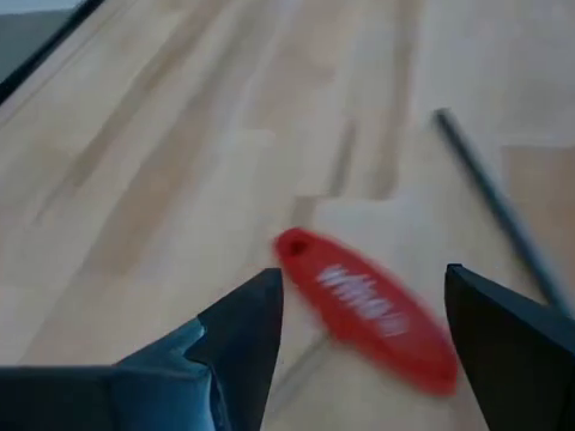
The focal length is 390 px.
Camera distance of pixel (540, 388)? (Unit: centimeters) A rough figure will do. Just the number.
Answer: 6
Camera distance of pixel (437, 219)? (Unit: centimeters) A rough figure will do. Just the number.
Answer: 15
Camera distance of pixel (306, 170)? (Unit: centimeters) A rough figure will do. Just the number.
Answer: 18
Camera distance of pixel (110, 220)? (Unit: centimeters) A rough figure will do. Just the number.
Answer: 19
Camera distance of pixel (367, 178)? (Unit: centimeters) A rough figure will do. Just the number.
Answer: 17
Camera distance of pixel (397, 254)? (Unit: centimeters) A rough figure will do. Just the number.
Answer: 14
